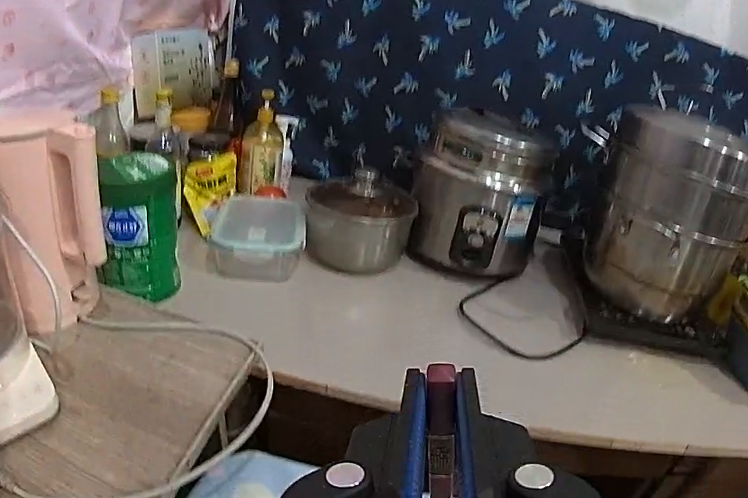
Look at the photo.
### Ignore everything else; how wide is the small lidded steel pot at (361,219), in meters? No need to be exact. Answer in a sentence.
Side to side, the width of the small lidded steel pot at (361,219) is about 0.17 m.

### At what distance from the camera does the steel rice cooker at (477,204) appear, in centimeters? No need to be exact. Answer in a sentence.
Relative to the camera, the steel rice cooker at (477,204) sits at a depth of 76 cm.

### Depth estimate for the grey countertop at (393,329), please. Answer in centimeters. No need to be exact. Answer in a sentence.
The distance from the camera to the grey countertop at (393,329) is 67 cm.

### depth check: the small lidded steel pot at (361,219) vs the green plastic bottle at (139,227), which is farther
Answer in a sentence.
Of the small lidded steel pot at (361,219) and the green plastic bottle at (139,227), the one sitting further away is the small lidded steel pot.

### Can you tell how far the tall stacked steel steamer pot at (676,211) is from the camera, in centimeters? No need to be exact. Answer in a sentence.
The distance between the lens and the tall stacked steel steamer pot at (676,211) is 65 cm.

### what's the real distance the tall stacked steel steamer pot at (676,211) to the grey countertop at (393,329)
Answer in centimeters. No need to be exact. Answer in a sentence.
The grey countertop at (393,329) lies at a distance from the tall stacked steel steamer pot at (676,211) of about 45 cm.

